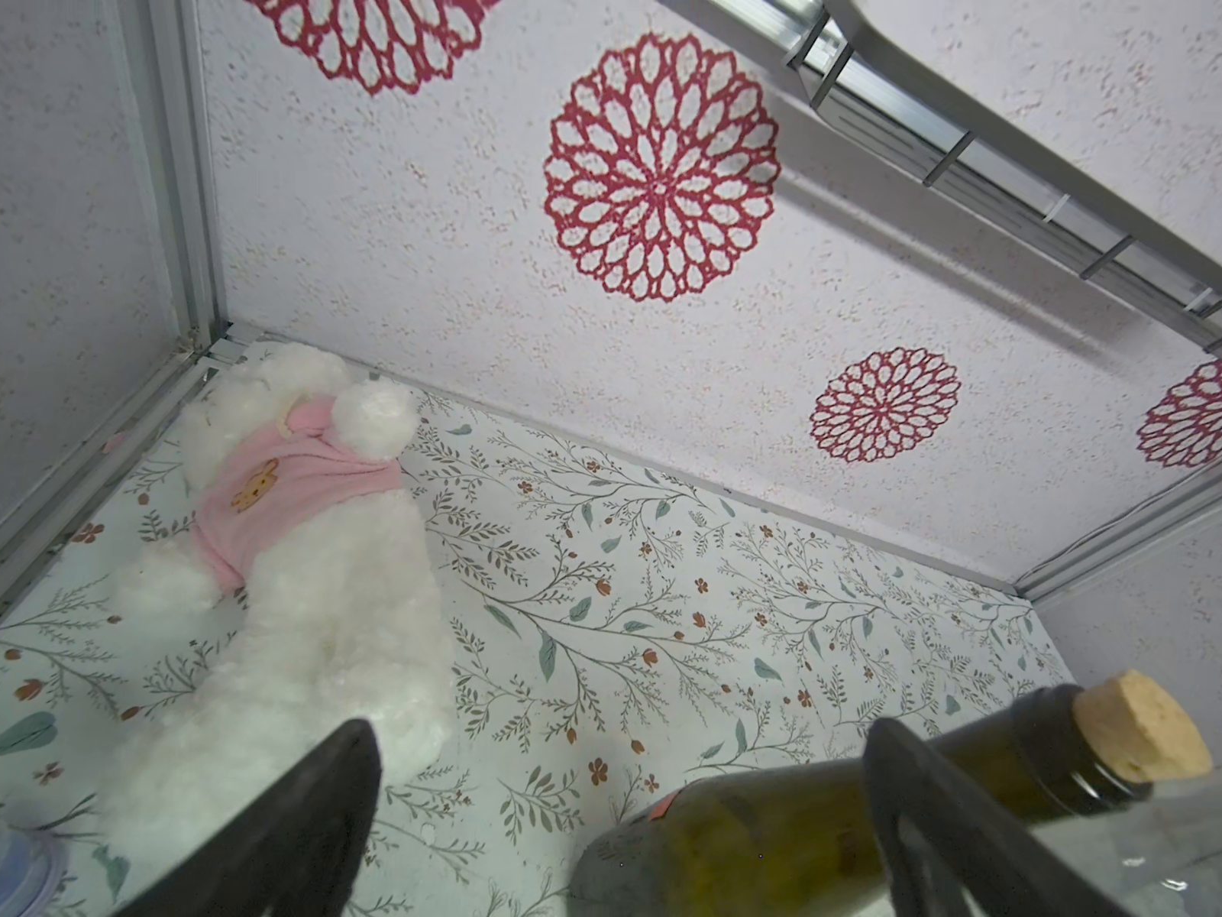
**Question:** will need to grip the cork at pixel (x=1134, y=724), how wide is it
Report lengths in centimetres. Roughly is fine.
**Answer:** 2

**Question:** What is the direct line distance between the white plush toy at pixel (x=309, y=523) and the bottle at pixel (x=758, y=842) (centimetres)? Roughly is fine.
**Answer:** 29

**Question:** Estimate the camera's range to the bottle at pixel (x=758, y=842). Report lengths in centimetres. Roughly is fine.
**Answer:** 21

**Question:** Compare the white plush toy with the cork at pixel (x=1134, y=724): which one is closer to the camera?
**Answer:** cork

